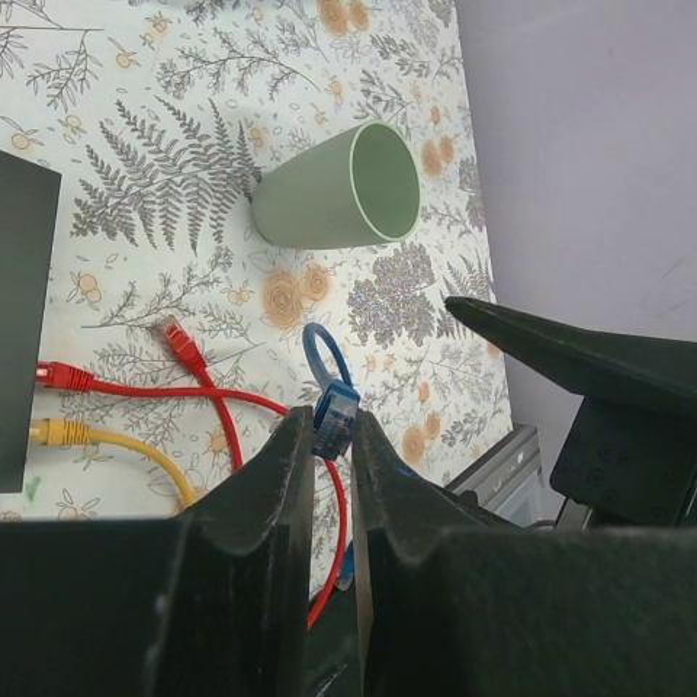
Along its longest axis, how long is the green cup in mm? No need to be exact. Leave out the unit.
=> 117
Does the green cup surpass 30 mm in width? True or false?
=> true
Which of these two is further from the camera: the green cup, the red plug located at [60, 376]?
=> green cup
